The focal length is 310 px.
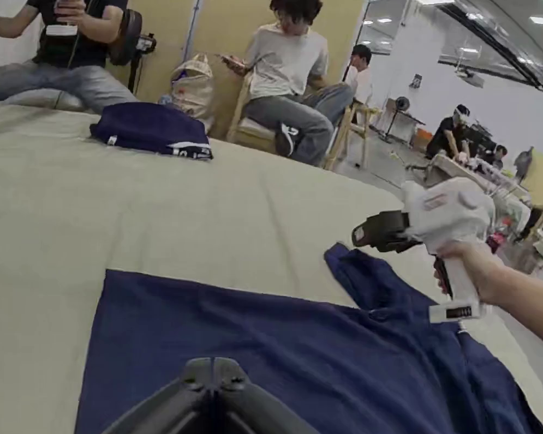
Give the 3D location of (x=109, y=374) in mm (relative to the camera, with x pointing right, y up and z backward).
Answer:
(-149, -152, -241)

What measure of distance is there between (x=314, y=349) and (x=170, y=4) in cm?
197.2

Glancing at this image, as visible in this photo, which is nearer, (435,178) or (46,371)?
(46,371)

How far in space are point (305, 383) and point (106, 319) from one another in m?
0.229

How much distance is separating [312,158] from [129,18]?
124.3 cm

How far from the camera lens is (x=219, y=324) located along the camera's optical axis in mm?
338

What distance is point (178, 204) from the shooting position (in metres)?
0.563

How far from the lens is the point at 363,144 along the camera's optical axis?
339.1 centimetres

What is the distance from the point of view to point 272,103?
1483 millimetres

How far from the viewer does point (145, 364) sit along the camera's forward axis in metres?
0.266

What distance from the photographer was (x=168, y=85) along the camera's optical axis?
1747 mm

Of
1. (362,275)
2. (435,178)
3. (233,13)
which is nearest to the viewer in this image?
(362,275)

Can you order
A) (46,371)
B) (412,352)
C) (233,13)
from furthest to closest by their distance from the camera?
1. (233,13)
2. (412,352)
3. (46,371)

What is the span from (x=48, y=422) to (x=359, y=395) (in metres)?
0.323

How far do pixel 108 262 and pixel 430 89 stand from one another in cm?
890.3

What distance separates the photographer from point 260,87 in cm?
152.0

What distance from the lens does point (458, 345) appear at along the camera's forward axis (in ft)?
1.473

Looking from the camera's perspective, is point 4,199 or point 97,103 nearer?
point 4,199

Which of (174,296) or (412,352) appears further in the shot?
(412,352)

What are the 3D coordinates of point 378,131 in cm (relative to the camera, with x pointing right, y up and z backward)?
(274.2, 214.0, -743.7)

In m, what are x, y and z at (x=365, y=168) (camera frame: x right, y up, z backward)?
(1.168, 0.587, -3.705)

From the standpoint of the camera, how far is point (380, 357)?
38.0cm

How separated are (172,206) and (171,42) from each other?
1.577m
